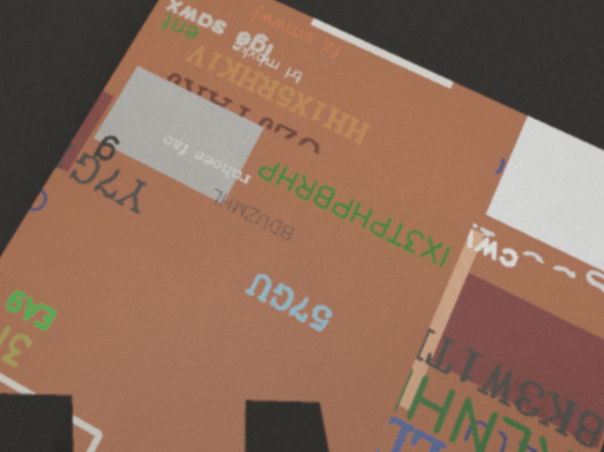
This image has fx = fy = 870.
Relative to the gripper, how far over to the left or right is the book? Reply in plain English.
1 in right or so.
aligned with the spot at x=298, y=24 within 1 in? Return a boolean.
false
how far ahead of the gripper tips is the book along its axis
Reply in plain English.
Estimated 5 in.
